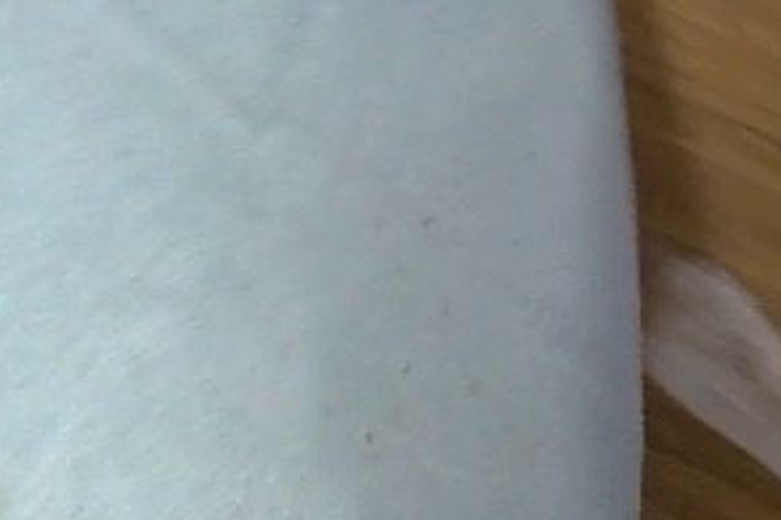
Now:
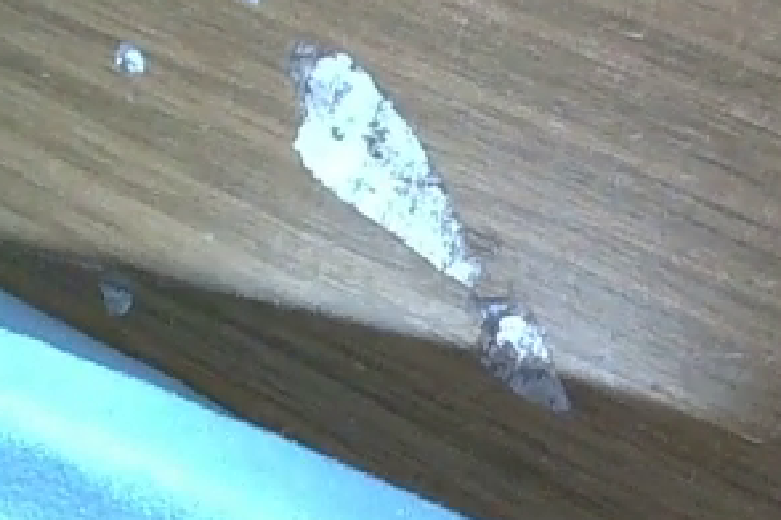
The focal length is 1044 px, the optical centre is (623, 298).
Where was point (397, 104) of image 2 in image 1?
[774, 322]
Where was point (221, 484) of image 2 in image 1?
out of view
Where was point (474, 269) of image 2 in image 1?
out of view
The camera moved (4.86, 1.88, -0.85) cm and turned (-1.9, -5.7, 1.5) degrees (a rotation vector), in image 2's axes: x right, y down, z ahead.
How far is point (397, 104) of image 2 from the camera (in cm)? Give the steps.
Same point in image 1: (774, 322)
Lens distortion: small
Without the rotation = (774, 322) rotated by (1.9, 5.7, -1.5) degrees = (882, 282)
Parallax in x = 882 - 397 = 485 px
Pixels from centre = 882 - 623 = 259 px
Depth = (focal length * move right - pixels from centre * move ahead) / parallax = (1044 * 4.86 - 259 * (-0.85)) / 485 = (5073.84 - (-220.15)) / 485 = 5293.99 / 485 = 10.9 cm
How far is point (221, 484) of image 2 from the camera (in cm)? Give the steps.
Same point in image 1: out of view, so can't triangulate
Depth by eye ≈ 12.0 cm
